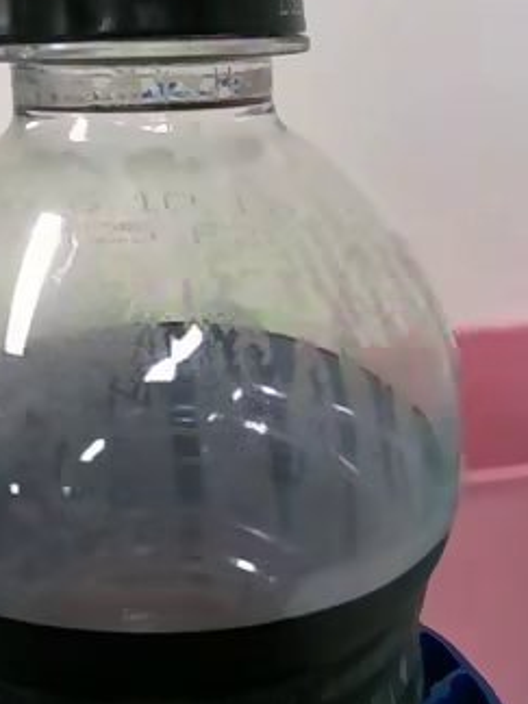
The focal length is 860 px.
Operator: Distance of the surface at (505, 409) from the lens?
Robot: Approx. 17.4 in
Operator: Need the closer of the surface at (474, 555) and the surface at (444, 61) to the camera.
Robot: The surface at (474, 555)
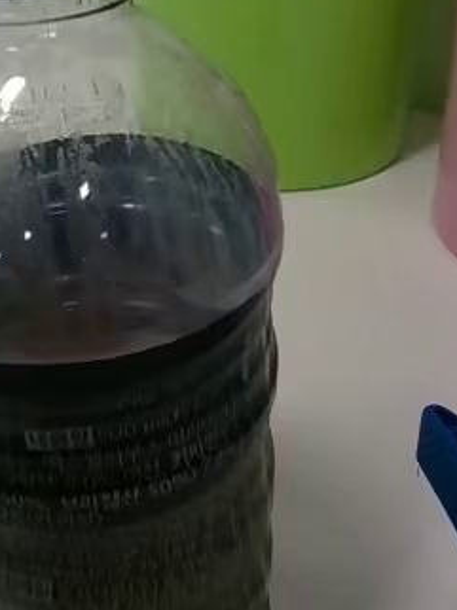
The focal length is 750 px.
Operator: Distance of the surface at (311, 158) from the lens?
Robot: Approx. 14.6 in
